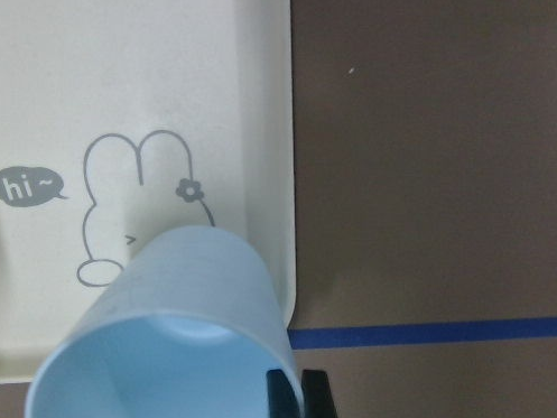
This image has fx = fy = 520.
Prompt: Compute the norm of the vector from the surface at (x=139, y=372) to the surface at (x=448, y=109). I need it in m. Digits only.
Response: 0.152

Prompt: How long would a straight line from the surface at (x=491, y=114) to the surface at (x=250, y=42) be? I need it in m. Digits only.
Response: 0.098

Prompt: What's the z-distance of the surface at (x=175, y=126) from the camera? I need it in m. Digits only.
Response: 0.198

